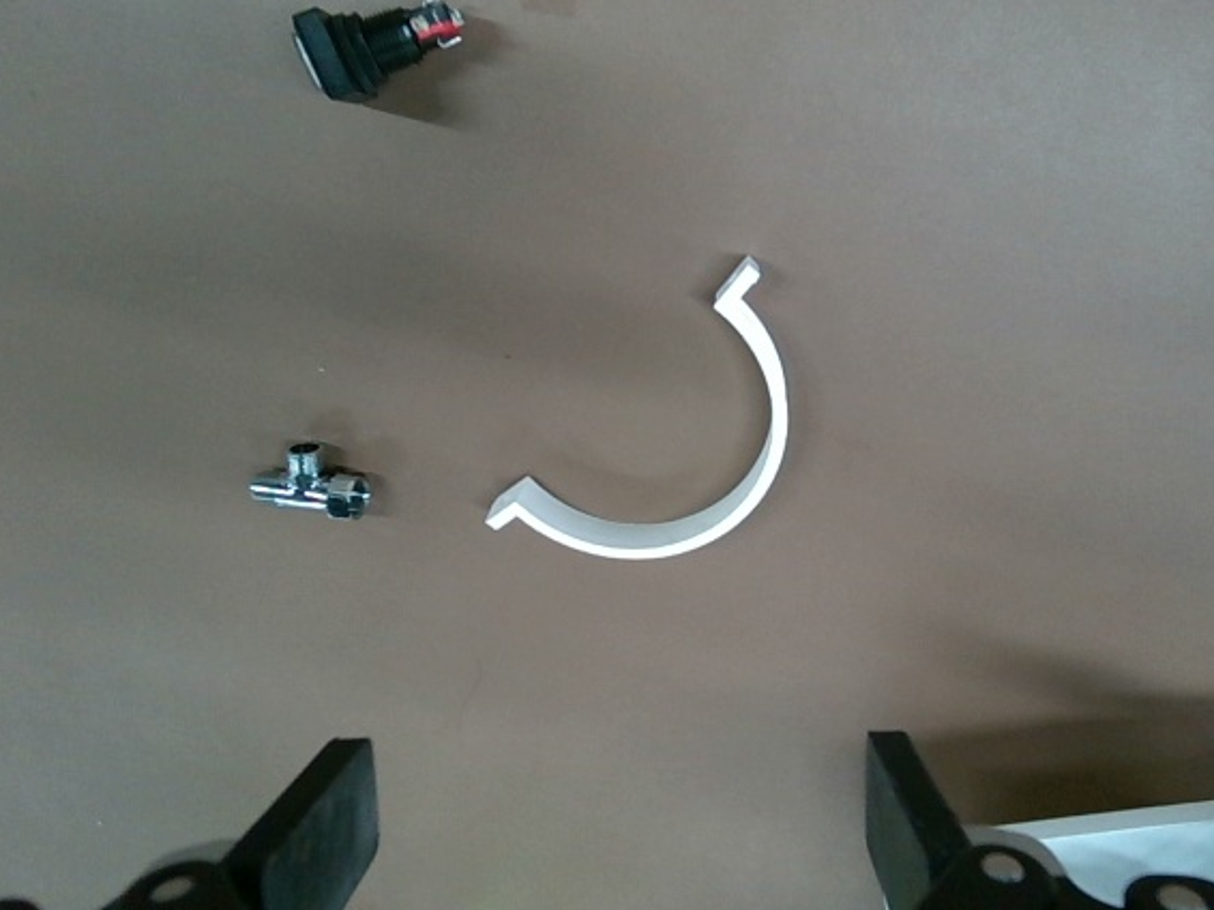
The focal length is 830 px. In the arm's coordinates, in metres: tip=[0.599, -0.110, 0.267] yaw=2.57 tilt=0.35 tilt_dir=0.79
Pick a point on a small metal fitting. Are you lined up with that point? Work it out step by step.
Small metal fitting: pixel (307, 483)
Going straight down, the gripper lands at: (696, 332)
Offset right in the picture: about -0.209 m
Offset up in the picture: about -0.080 m
Picture right, in the arm's axes = (cos(yaw), sin(yaw)) = (cos(2.57), sin(2.57)) = (-0.841, 0.541)
Picture up, in the arm's axes = (-sin(yaw), cos(yaw)) = (-0.541, -0.841)
Move = offset right * picture right + offset up * picture up = -0.209 * (-0.841, 0.541) + (-0.080) * (-0.541, -0.841) = (0.219, -0.046) m
Target = tip + move = (0.599, -0.110) + (0.219, -0.046) = (0.818, -0.156) m
Length of the move = sqrt(0.219^2 + (-0.046)^2) = 0.224 m
Lined up (within 0.02 m)? 0.224 >= 0.02, so no
